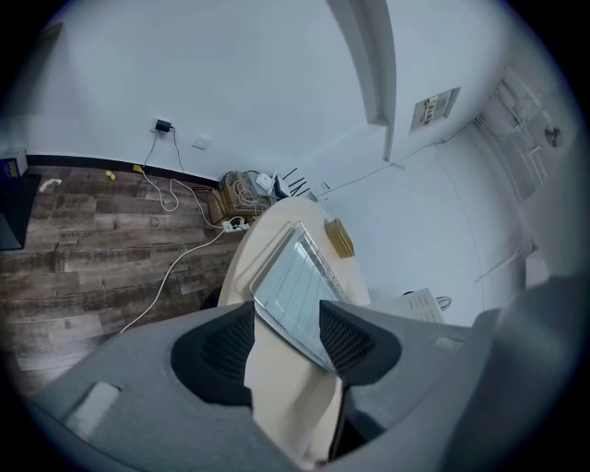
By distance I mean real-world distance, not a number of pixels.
The spot at 391,155 lies at a distance from the spot at 418,191 of about 0.5 meters.
Between the spot at 348,126 and the spot at 390,193, the distance is 0.9 meters.
Seen from the camera, the spot at 359,168 lies at a depth of 1.4 meters.
The distance from the spot at 340,109 to the spot at 359,168 is 0.8 meters.
Relative to the camera, the spot at 390,193 sits at a depth of 1.4 meters.
The image puts the spot at 347,168 at a depth of 1.4 meters.
